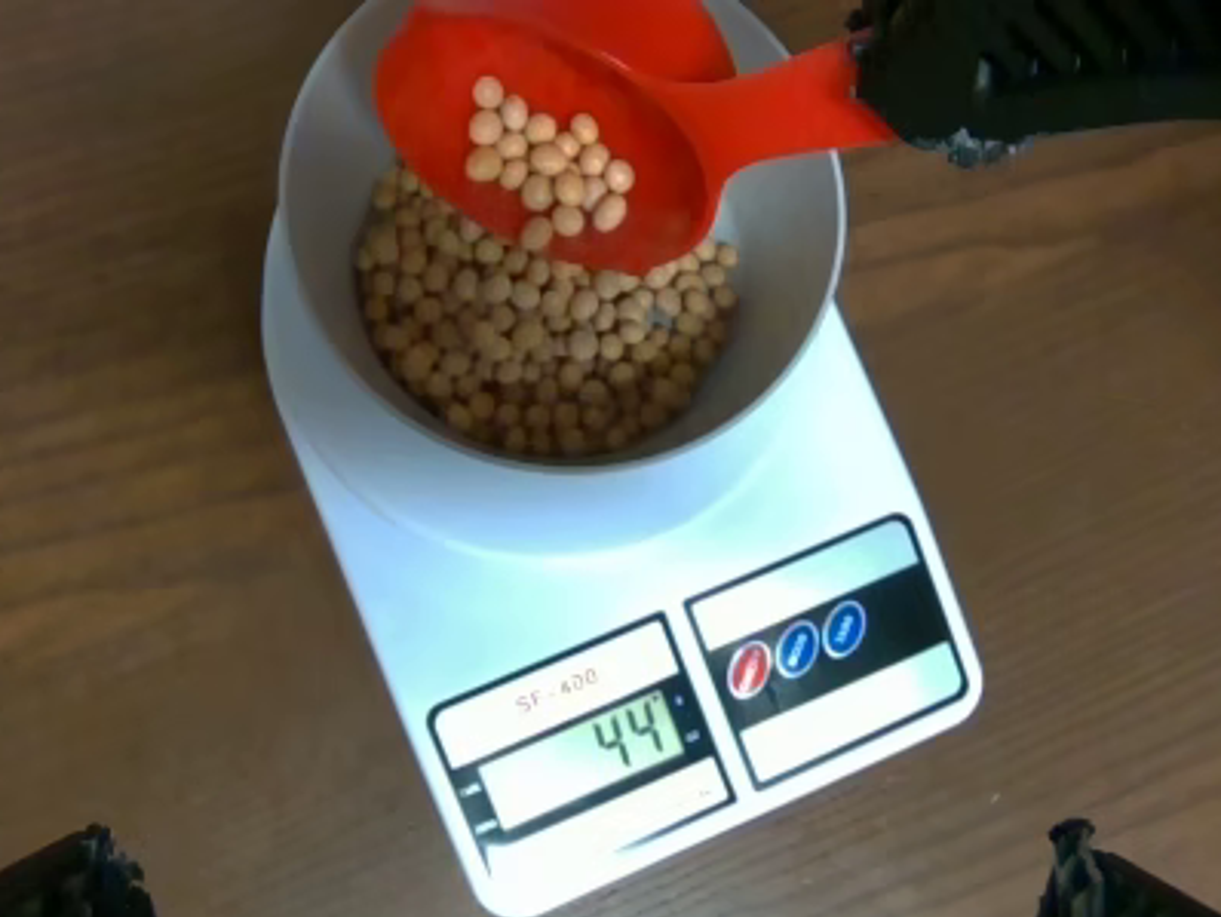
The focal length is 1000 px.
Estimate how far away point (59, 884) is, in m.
0.087
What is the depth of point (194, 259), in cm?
28.3
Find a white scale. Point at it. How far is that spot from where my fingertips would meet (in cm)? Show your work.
Where the fingertips would meet: at (591, 906), depth ≈ 9.5 cm
White scale: at (670, 627), depth ≈ 26.5 cm
Ahead = object depth − fingertip depth = 26.5 − 9.5 = 17.0 cm
Right of the fingertips ≈ 1.9 cm
Down from the fingertips ≈ -1.4 cm
Straight-line distance = √(ahead² + right² + down²) = √(17.0² + 1.9² + (-1.4)²) = 17.2 cm
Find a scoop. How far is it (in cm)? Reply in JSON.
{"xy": [615, 59], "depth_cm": 17.9}
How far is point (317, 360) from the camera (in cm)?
23.2
